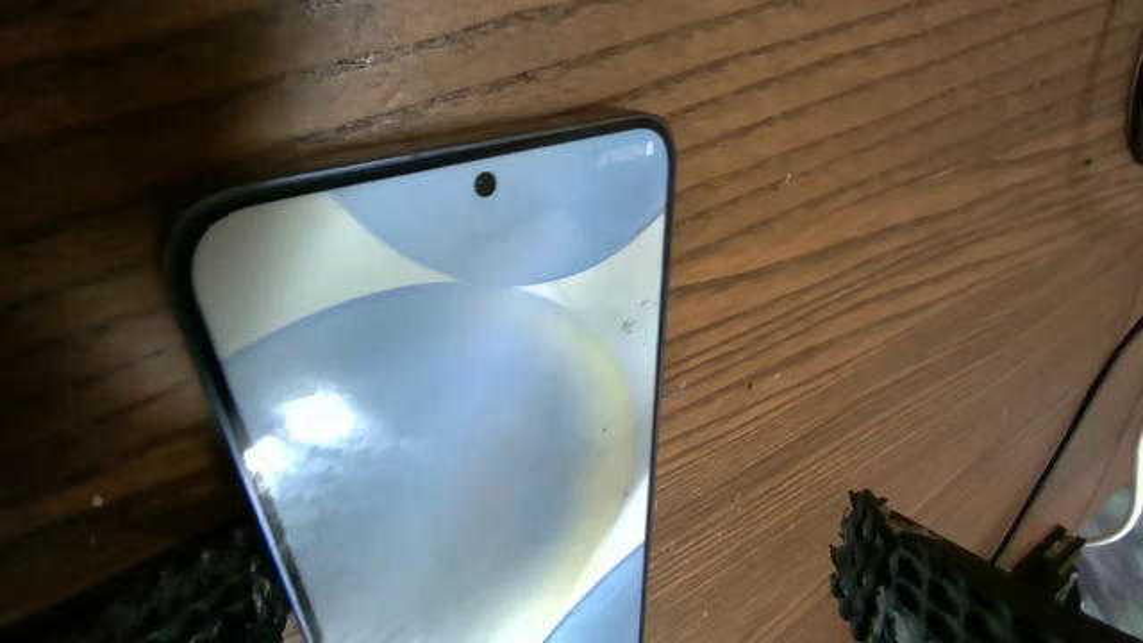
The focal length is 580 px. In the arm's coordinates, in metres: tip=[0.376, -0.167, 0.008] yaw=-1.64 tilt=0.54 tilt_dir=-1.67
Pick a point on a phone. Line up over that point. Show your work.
Phone: pixel (422, 292)
Where the gripper would land: (521, 467)
Error right in the picture ≈ -0.014 m
Error up in the picture ≈ 0.039 m
Picture right, in the arm's axes = (cos(yaw), sin(yaw)) = (cos(-1.64), sin(-1.64)) = (-0.069, -0.998)
Picture up, in the arm's axes = (-sin(yaw), cos(yaw)) = (0.998, -0.069)
Move = error right × picture right + error up × picture up = -0.014 × (-0.069, -0.998) + 0.039 × (0.998, -0.069) = (0.040, 0.011) m
Goal = tip + move = (0.376, -0.167) + (0.040, 0.011) = (0.416, -0.156) m
Distance to move = √(0.040² + 0.011²) = 0.041 m
Lined up already (within 0.02 m)? 0.041 ≥ 0.02, so no
